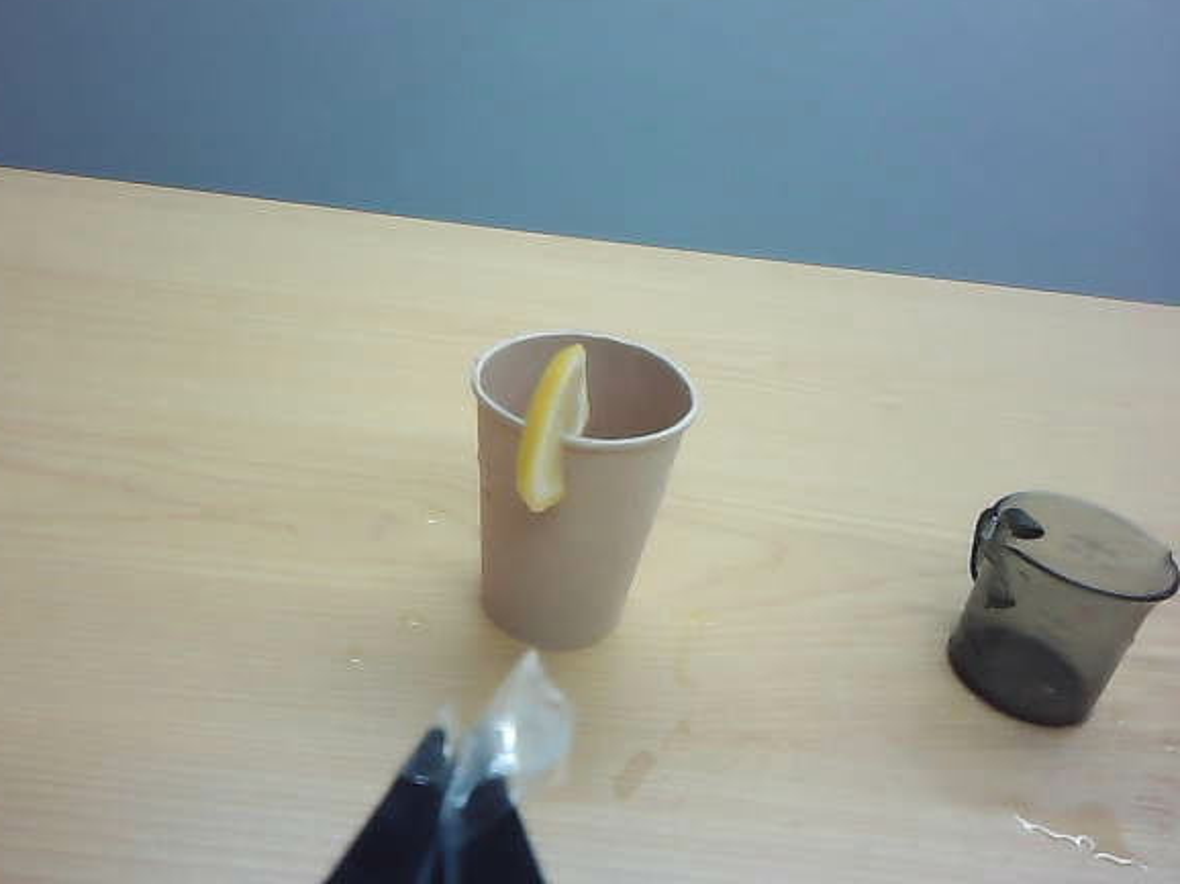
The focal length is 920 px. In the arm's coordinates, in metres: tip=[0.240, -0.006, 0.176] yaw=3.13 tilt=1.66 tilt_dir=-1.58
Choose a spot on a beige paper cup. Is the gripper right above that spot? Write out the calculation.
Beige paper cup: pixel (578, 495)
Spot straight below the gripper: below the image
Gap right in the image ~ 0.024 m
Gap up in the image ~ 0.171 m
Image right, in the arm's axes = (cos(yaw), sin(yaw)) = (cos(3.13), sin(3.13)) = (-1.000, 0.012)
Image up, in the arm's axes = (-sin(yaw), cos(yaw)) = (-0.012, -1.000)
Move = gap right * image right + gap up * image up = 0.024 * (-1.000, 0.012) + 0.171 * (-0.012, -1.000) = (-0.026, -0.171) m
Goal = tip + move = (0.240, -0.006) + (-0.026, -0.171) = (0.214, -0.177) m
Length of the move = sqrt((-0.026)**2 + (-0.171)**2) = 0.173 m
Lined up (within 0.02 m)? 0.173 >= 0.02, so no
